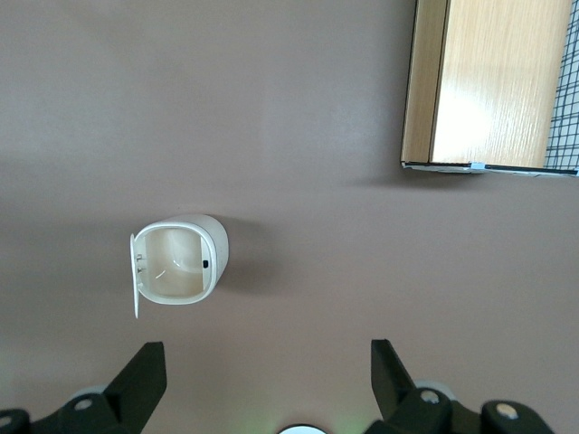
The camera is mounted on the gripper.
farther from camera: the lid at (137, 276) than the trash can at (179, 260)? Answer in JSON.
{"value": false}

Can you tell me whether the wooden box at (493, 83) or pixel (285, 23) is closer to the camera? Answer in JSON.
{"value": "wooden box at (493, 83)"}

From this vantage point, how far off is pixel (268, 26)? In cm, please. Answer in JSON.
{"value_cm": 60.0}

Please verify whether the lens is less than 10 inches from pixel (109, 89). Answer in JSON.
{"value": false}

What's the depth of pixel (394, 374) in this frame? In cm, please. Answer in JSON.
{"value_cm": 10.9}

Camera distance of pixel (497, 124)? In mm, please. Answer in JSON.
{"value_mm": 467}

